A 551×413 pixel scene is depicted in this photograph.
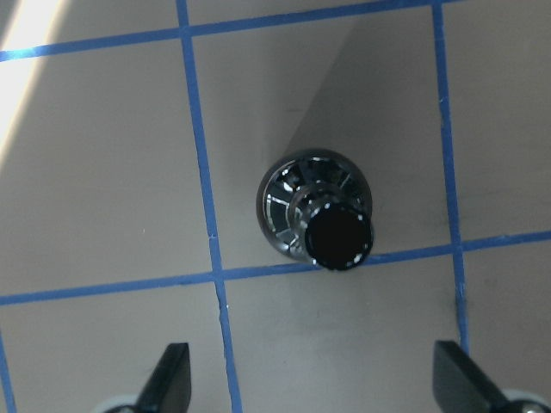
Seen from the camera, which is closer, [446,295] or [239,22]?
[239,22]

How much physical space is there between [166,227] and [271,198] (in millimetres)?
190

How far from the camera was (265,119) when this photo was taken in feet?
1.271

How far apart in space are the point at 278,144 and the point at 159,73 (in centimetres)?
13.3

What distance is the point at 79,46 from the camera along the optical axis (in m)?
0.380

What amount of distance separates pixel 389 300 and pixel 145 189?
270mm

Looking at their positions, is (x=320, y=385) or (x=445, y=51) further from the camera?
(x=320, y=385)

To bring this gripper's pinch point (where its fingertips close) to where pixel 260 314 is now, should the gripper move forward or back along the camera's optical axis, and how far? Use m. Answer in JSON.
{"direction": "forward", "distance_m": 0.246}

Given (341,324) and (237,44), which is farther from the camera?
(341,324)

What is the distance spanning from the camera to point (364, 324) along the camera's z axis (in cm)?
40.8

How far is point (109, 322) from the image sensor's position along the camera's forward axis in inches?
16.05

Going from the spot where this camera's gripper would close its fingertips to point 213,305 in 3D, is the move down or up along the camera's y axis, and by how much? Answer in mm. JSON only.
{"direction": "down", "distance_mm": 44}

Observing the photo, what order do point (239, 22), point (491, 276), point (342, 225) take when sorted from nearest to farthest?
point (342, 225)
point (239, 22)
point (491, 276)

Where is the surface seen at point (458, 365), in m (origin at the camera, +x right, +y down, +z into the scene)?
(0.057, 0.051, 0.126)

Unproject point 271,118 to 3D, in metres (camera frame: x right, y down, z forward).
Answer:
(-0.007, -0.085, 0.387)

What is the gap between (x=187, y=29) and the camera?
14.92 inches

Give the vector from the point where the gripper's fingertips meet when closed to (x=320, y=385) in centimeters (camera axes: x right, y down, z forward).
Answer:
(3.1, 12.8, 25.3)

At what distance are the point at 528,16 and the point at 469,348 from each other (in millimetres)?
331

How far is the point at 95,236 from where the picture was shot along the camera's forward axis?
0.399 meters

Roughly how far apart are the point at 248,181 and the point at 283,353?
18.1 cm

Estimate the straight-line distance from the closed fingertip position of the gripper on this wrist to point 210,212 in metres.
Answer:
0.255

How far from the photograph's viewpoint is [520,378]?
413 millimetres

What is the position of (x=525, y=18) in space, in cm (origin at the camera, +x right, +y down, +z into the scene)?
(23.5, -17.9, 37.7)

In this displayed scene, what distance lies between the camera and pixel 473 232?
398 mm

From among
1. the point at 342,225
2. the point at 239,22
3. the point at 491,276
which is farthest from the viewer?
the point at 491,276

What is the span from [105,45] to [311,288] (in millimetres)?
311

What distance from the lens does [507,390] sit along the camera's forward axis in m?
0.414
